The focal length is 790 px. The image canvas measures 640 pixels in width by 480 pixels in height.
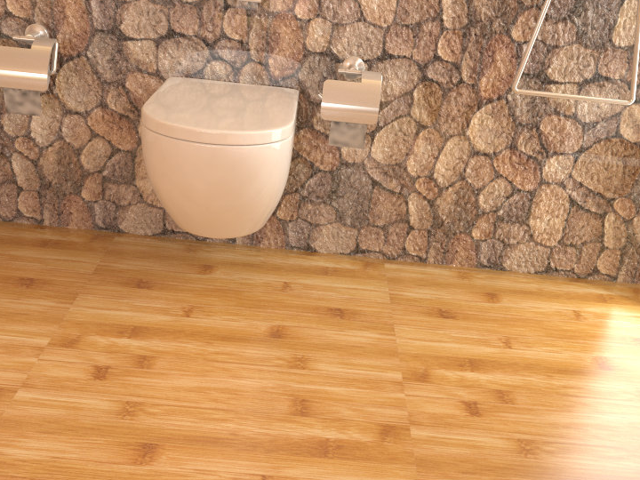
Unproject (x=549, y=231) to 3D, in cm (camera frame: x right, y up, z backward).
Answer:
(69, 2, -240)

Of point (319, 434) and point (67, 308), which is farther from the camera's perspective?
point (67, 308)

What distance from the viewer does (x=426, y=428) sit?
1677mm

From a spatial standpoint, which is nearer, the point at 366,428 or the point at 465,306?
the point at 366,428

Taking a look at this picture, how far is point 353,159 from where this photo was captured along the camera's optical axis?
2312mm

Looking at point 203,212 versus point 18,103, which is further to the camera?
point 18,103

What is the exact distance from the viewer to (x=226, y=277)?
2236 mm

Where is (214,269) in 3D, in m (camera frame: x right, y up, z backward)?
(-0.31, -0.09, -2.27)

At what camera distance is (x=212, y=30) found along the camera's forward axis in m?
2.17

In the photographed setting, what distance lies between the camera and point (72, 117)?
7.44ft

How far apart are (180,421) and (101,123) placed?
3.39 feet

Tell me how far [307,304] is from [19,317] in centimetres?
74

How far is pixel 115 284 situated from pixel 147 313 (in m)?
0.18

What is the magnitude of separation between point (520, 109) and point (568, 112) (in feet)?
0.45

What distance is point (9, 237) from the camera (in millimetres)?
2329

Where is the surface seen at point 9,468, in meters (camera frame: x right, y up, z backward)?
(-0.57, -0.42, -1.43)

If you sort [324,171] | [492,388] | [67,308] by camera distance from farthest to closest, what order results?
[324,171]
[67,308]
[492,388]

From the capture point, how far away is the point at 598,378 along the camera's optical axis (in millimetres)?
1945

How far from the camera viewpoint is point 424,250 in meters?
2.42

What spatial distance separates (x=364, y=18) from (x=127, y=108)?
28.2 inches

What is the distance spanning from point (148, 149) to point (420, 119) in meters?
0.81

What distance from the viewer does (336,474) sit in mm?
1511

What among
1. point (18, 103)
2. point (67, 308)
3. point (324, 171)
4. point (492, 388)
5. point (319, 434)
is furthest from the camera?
point (324, 171)
